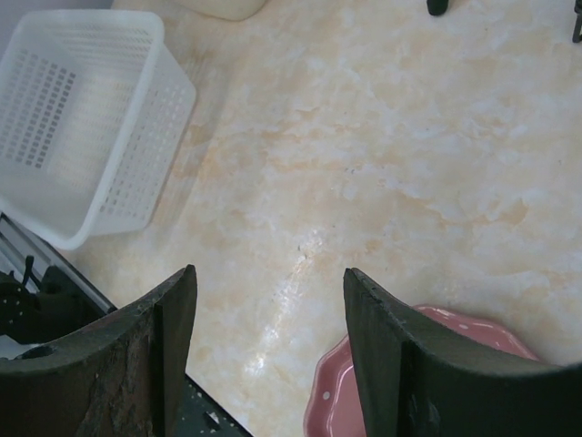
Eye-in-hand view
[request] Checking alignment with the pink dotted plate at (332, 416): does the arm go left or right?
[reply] Right.
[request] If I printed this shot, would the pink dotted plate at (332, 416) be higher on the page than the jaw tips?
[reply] No.
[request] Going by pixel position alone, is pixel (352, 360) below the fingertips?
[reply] Yes.
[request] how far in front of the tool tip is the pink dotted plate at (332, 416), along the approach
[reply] 5 mm.
